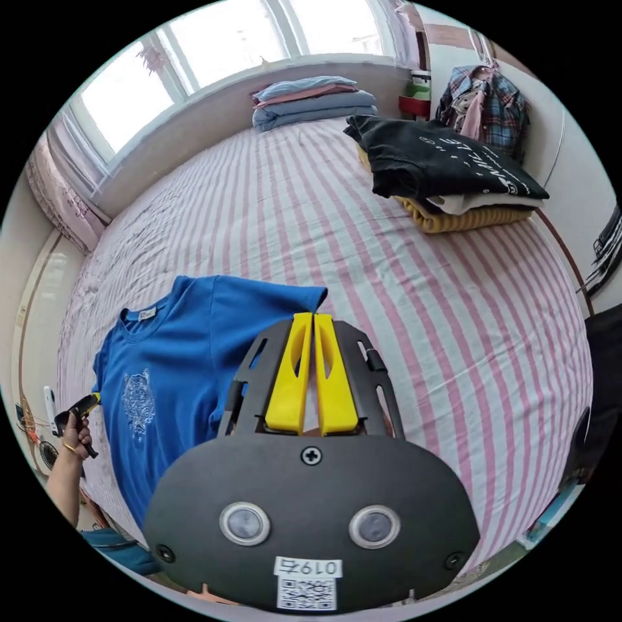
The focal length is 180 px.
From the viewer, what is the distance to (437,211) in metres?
0.219

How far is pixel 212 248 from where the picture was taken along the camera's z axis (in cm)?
36.3

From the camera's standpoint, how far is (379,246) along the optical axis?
0.280 metres

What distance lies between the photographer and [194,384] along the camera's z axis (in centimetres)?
25.4

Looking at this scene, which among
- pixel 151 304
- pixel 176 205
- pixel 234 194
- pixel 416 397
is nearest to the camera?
pixel 416 397

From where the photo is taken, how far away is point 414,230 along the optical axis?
27.7 centimetres

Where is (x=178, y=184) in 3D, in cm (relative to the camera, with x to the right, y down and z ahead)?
(-69.9, -68.0, 63.8)

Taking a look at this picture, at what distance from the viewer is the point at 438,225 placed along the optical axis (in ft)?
0.760

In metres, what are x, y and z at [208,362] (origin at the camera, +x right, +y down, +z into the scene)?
(-0.170, 0.077, 0.261)

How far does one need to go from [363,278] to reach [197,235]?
1.426 ft

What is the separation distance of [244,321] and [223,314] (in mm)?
45

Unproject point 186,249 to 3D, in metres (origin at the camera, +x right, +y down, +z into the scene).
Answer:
(-0.325, -0.169, 0.385)

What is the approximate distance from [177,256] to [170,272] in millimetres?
48

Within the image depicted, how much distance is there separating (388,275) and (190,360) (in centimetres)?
35.6

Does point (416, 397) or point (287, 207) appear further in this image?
point (287, 207)

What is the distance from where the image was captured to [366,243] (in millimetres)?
287

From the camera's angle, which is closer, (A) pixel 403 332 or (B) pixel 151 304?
(A) pixel 403 332

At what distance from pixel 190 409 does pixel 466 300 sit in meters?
0.473

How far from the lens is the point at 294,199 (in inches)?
14.45

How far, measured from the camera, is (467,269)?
0.234 meters

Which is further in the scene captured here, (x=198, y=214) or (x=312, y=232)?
(x=198, y=214)

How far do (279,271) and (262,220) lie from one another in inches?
6.15

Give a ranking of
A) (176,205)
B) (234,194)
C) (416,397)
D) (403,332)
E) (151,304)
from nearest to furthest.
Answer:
(416,397) → (403,332) → (151,304) → (234,194) → (176,205)
